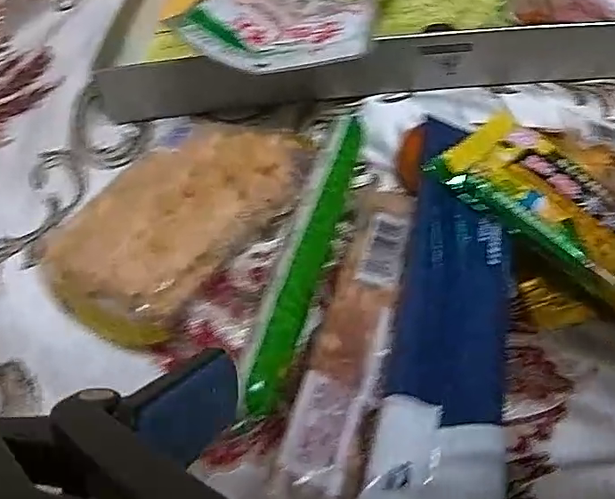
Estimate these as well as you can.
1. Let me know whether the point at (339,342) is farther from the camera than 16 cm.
yes
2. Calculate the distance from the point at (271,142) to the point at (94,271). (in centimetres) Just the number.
8.8
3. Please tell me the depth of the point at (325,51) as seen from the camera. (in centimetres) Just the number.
26.6
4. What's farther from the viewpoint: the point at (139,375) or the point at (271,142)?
point at (271,142)
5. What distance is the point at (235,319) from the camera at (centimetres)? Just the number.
24.3
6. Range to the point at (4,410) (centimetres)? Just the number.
21.7
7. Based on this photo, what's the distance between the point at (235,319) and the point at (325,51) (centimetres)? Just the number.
11.5
